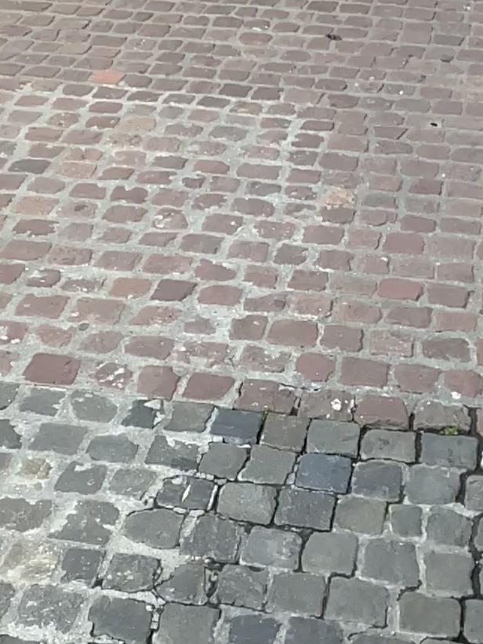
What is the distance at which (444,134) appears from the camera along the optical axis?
350 cm

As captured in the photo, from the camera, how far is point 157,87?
378 cm

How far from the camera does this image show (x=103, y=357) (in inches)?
101

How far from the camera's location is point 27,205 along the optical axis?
3133 mm

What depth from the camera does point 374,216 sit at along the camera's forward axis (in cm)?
309

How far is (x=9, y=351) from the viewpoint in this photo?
259 centimetres

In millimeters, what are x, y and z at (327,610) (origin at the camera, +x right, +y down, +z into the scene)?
(135, 453, 1973)

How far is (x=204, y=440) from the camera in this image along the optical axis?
2.33 metres

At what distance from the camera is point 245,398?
244 centimetres

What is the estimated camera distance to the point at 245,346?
8.52 ft

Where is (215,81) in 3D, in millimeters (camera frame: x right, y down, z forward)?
(-79, -737, 3816)
